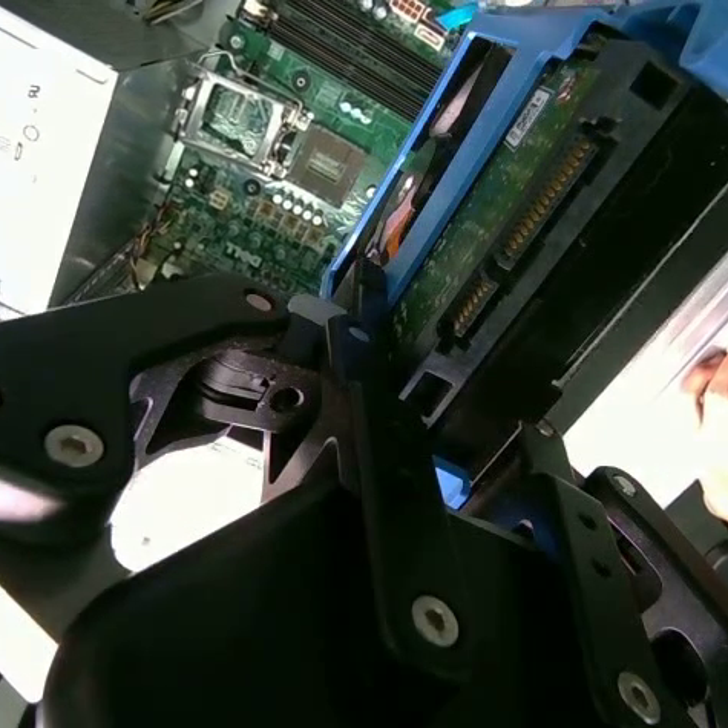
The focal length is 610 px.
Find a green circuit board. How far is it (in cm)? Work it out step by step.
Pixel: (543, 123)
Opposite edges: (397, 347), (583, 62)
Size in pixels = √((583 - 397)² + (347 - 62)²) = 340 px
True size ≈ 6.8 cm
Distance = focal length · true size / size in pixels = 610 · 6.8 / 340 = 12.2 cm
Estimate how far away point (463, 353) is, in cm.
12.5
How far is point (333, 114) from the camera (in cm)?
38.3
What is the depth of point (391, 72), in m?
0.37
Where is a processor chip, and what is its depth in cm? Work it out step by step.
Pixel: (328, 164)
Opposite edges: (300, 150), (354, 181)
Size in pixels = √((354 - 300)² + (181 - 150)²) = 62 px
True size ≈ 4.1 cm
Distance = focal length · true size / size in pixels = 610 · 4.1 / 62 = 40.3 cm
